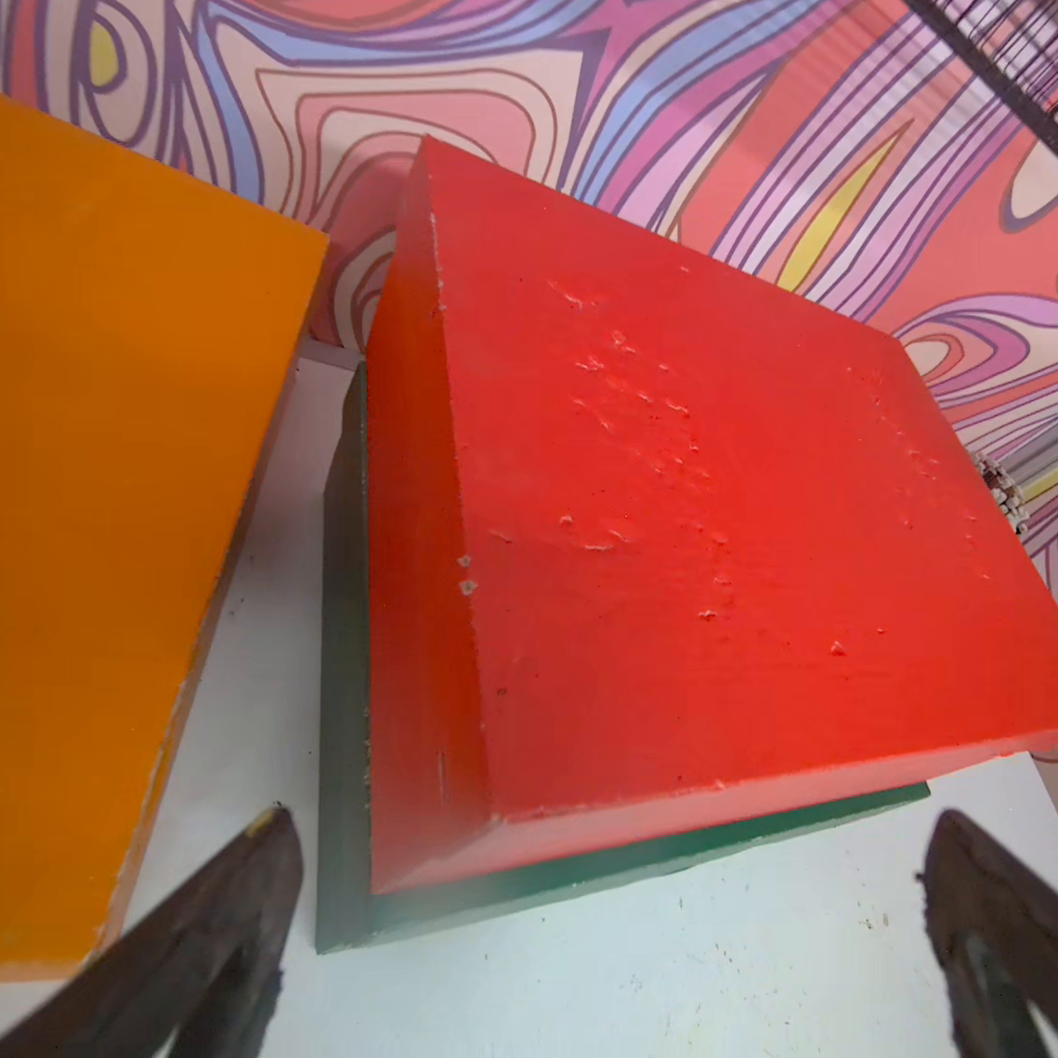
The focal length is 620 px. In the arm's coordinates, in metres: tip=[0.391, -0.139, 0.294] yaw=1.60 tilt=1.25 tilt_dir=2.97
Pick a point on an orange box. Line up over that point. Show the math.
Orange box: pixel (6, 317)
Spot straight below the gripper: (337, 970)
Offset right in the image ≈ -0.184 m
Offset up in the image ≈ 0.193 m
Image right, in the arm's axes = (cos(yaw), sin(yaw)) = (cos(1.60), sin(1.60)) = (-0.029, 1.000)
Image up, in the arm's axes = (-sin(yaw), cos(yaw)) = (-1.000, -0.029)
Move = offset right * image right + offset up * image up = -0.184 * (-0.029, 1.000) + 0.193 * (-1.000, -0.029) = (-0.188, -0.190) m
Goal = tip + move = (0.391, -0.139) + (-0.188, -0.190) = (0.203, -0.329) m
Distance to move = sqrt((-0.188)^2 + (-0.190)^2) = 0.267 m
Lined up before the move (within 0.02 m)? 0.267 >= 0.02, so no
